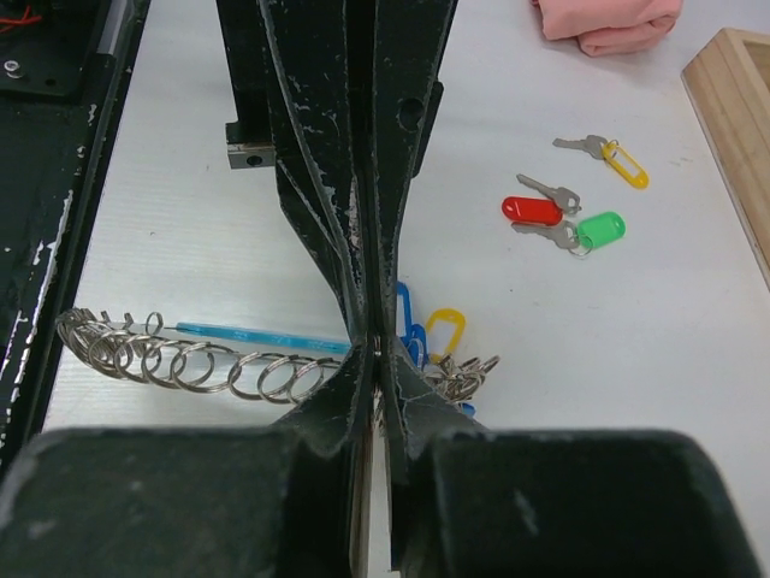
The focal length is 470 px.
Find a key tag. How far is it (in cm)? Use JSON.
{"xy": [621, 161], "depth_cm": 39.4}
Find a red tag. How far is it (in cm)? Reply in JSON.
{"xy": [533, 211], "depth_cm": 34.8}
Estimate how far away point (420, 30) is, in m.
0.12
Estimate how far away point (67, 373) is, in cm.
24.3
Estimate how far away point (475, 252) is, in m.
0.33
